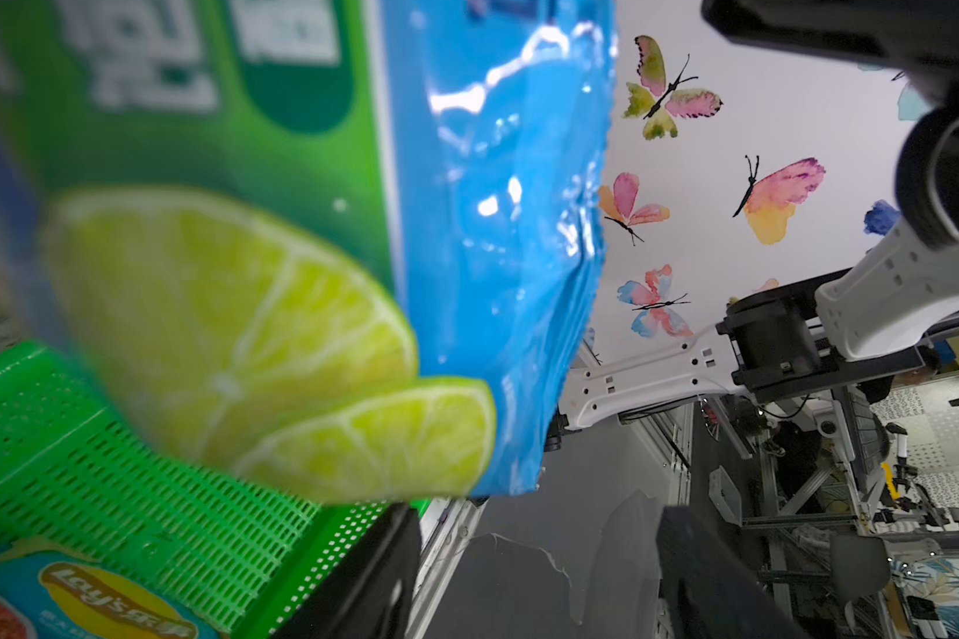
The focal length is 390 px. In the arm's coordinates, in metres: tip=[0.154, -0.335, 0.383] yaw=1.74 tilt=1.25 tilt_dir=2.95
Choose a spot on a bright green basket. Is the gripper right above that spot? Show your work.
Bright green basket: pixel (225, 544)
Going straight down, the gripper lands at: (187, 577)
Gap right in the picture ≈ 0.016 m
Gap up in the picture ≈ 0.022 m
Picture right, in the arm's axes = (cos(yaw), sin(yaw)) = (cos(1.74), sin(1.74)) = (-0.168, 0.986)
Picture up, in the arm's axes = (-sin(yaw), cos(yaw)) = (-0.986, -0.168)
Move = gap right · picture right + gap up · picture up = 0.016 · (-0.168, 0.986) + 0.022 · (-0.986, -0.168) = (-0.024, 0.012) m
Goal = tip + move = (0.154, -0.335) + (-0.024, 0.012) = (0.130, -0.323) m
Distance to move = √((-0.024)² + 0.012²) = 0.027 m
Lined up (within 0.02 m)? 0.027 ≥ 0.02, so no
